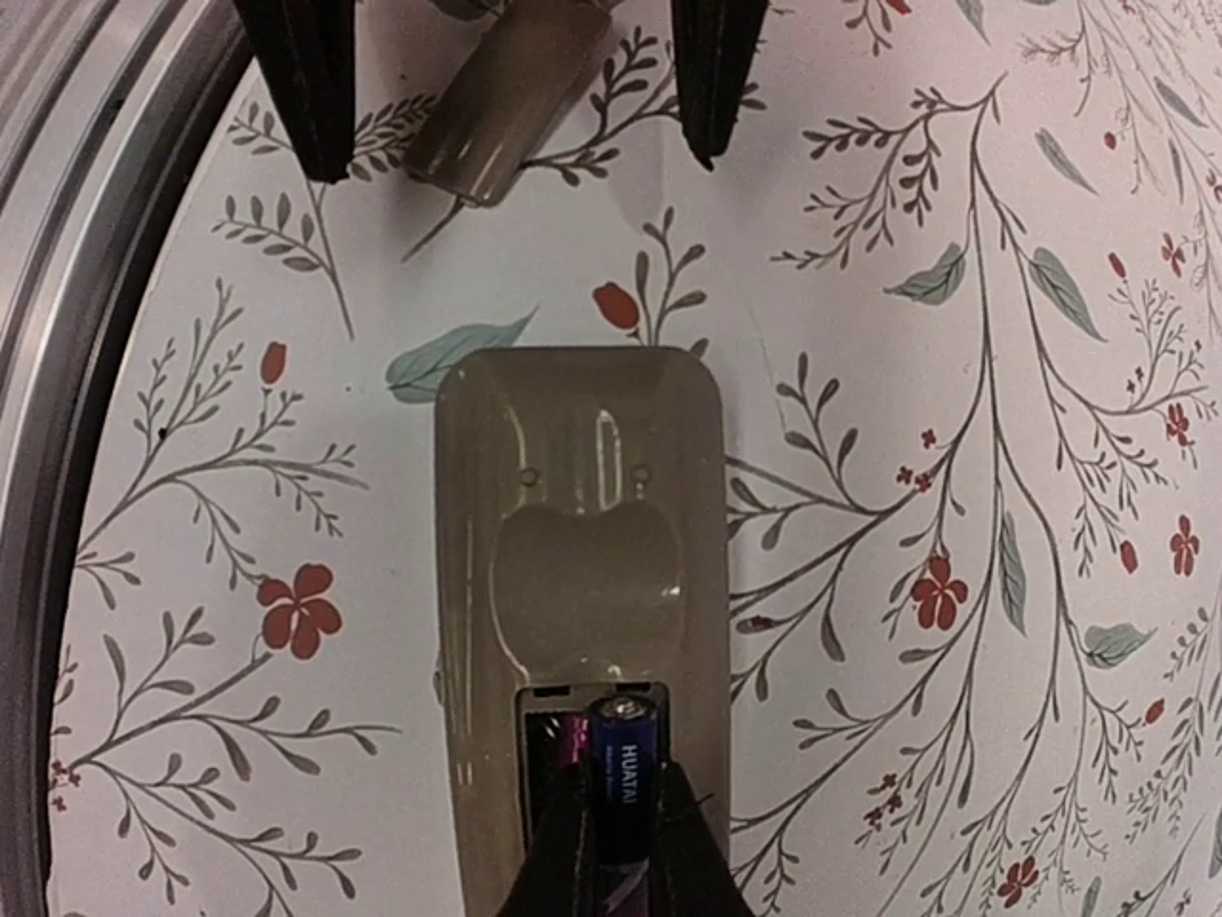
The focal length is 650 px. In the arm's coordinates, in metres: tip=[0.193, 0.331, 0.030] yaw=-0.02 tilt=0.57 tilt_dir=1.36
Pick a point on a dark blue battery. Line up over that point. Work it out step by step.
Dark blue battery: pixel (625, 725)
Where the gripper would land: (622, 787)
Gap right in the image ~ 0.000 m
Gap up in the image ~ 0.013 m
Image right, in the arm's axes = (cos(yaw), sin(yaw)) = (cos(-0.02), sin(-0.02)) = (1.000, -0.020)
Image up, in the arm's axes = (-sin(yaw), cos(yaw)) = (0.020, 1.000)
Move = gap right * image right + gap up * image up = 0.000 * (1.000, -0.020) + 0.013 * (0.020, 1.000) = (0.000, 0.013) m
Goal = tip + move = (0.193, 0.331) + (0.000, 0.013) = (0.193, 0.344) m
Length of the move = sqrt(0.000**2 + 0.013**2) = 0.013 m
Lined up to begin with (within 0.02 m)? 0.013 < 0.02, so yes
